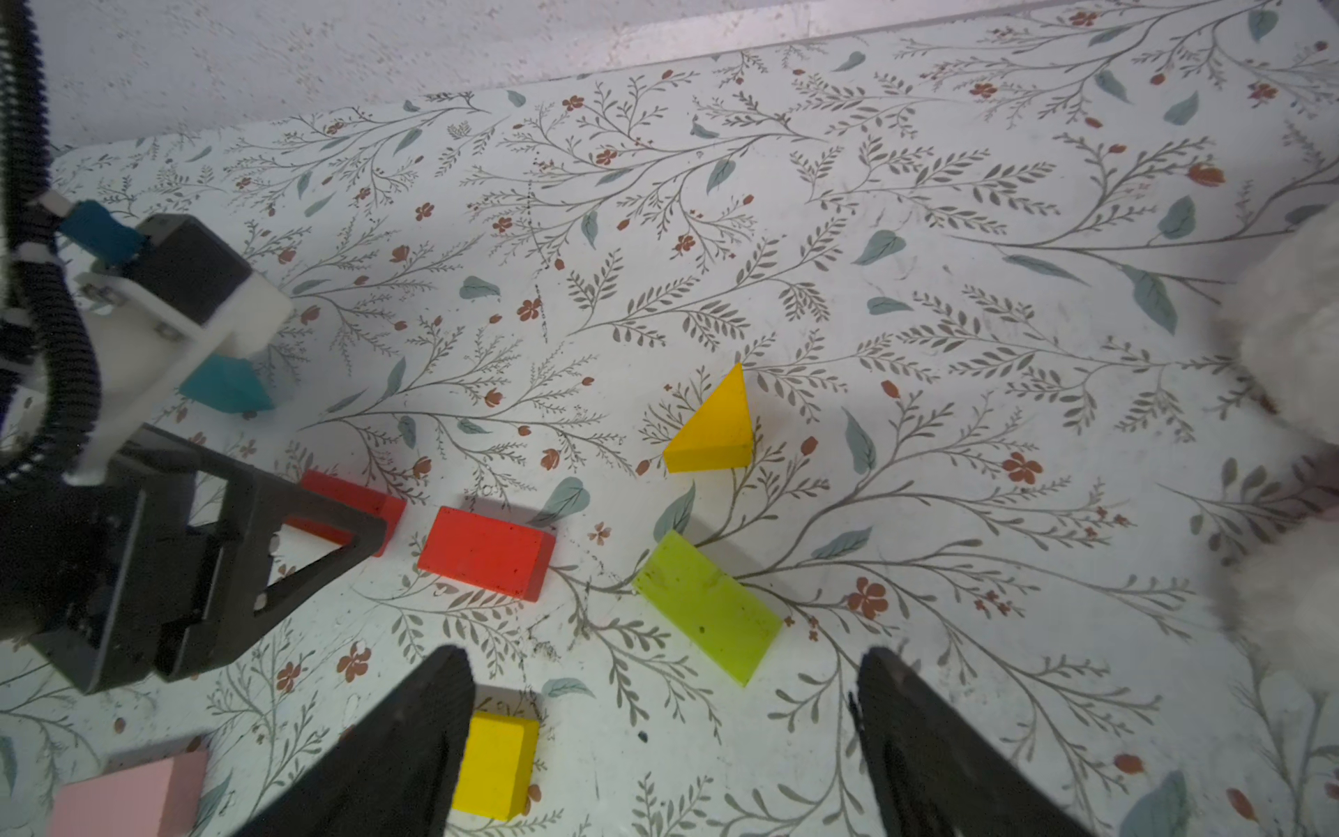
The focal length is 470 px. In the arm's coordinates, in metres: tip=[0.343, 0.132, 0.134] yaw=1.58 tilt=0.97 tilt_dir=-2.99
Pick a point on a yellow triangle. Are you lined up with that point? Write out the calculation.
Yellow triangle: pixel (714, 427)
Where the gripper would land if lowered straight down: (724, 680)
Gap right in the image ~ 0.004 m
Gap up in the image ~ 0.096 m
Image right, in the arm's axes = (cos(yaw), sin(yaw)) = (cos(1.58), sin(1.58)) = (-0.009, 1.000)
Image up, in the arm's axes = (-sin(yaw), cos(yaw)) = (-1.000, -0.009)
Move = gap right * image right + gap up * image up = 0.004 * (-0.009, 1.000) + 0.096 * (-1.000, -0.009) = (-0.096, 0.003) m
New position = tip + move = (0.343, 0.132) + (-0.096, 0.003) = (0.247, 0.135) m
Length of the move = sqrt((-0.096)**2 + 0.003**2) = 0.096 m
Lined up (within 0.02 m)? 0.096 >= 0.02, so no
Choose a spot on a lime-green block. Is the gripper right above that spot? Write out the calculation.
Lime-green block: pixel (706, 605)
Where the gripper would land if lowered straight down: (724, 680)
Gap right in the image ~ -0.005 m
Gap up in the image ~ 0.026 m
Image right, in the arm's axes = (cos(yaw), sin(yaw)) = (cos(1.58), sin(1.58)) = (-0.009, 1.000)
Image up, in the arm's axes = (-sin(yaw), cos(yaw)) = (-1.000, -0.009)
Move = gap right * image right + gap up * image up = -0.005 * (-0.009, 1.000) + 0.026 * (-1.000, -0.009) = (-0.026, -0.005) m
New position = tip + move = (0.343, 0.132) + (-0.026, -0.005) = (0.317, 0.127) m
Length of the move = sqrt((-0.026)**2 + (-0.005)**2) = 0.026 m
Lined up (within 0.02 m)? 0.026 >= 0.02, so no
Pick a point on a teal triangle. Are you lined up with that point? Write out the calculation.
Teal triangle: pixel (224, 384)
Where the gripper would land if lowered straight down: (724, 680)
Gap right in the image ~ -0.294 m
Gap up in the image ~ 0.147 m
Image right, in the arm's axes = (cos(yaw), sin(yaw)) = (cos(1.58), sin(1.58)) = (-0.009, 1.000)
Image up, in the arm's axes = (-sin(yaw), cos(yaw)) = (-1.000, -0.009)
Move = gap right * image right + gap up * image up = -0.294 * (-0.009, 1.000) + 0.147 * (-1.000, -0.009) = (-0.144, -0.295) m
New position = tip + move = (0.343, 0.132) + (-0.144, -0.295) = (0.199, -0.163) m
Length of the move = sqrt((-0.144)**2 + (-0.295)**2) = 0.328 m
Lined up (within 0.02 m)? 0.328 >= 0.02, so no
